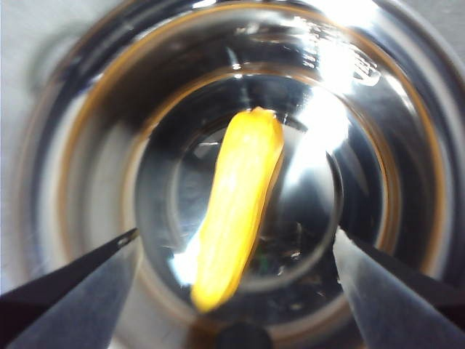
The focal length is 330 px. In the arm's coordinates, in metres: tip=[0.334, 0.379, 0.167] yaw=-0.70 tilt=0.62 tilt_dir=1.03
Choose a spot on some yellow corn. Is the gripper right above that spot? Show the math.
Yellow corn: pixel (236, 207)
Going straight down, the gripper lands at: (249, 242)
Error right in the picture ≈ -0.007 m
Error up in the picture ≈ 0.020 m
Picture right, in the arm's axes = (cos(yaw), sin(yaw)) = (cos(-0.70), sin(-0.70)) = (0.765, -0.644)
Picture up, in the arm's axes = (-sin(yaw), cos(yaw)) = (0.644, 0.765)
Move = error right × picture right + error up × picture up = -0.007 × (0.765, -0.644) + 0.020 × (0.644, 0.765) = (0.008, 0.020) m
Goal = tip + move = (0.334, 0.379) + (0.008, 0.020) = (0.342, 0.399) m
Distance to move = √(0.008² + 0.020²) = 0.022 m
Lined up (within 0.02 m)? 0.022 ≥ 0.02, so no
